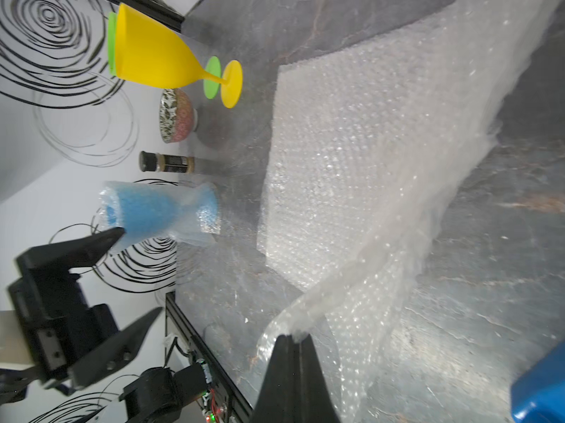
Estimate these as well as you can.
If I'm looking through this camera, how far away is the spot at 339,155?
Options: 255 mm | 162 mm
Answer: 255 mm
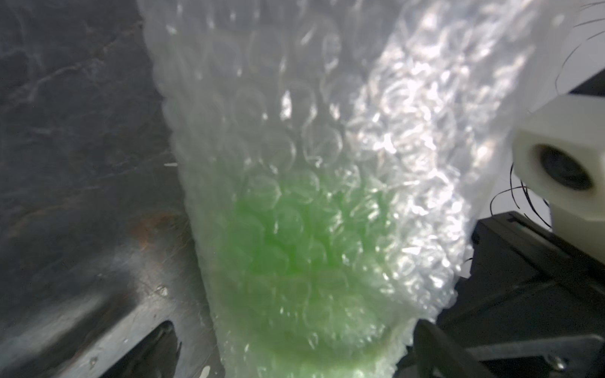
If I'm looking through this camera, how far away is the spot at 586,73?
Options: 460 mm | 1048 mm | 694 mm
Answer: 460 mm
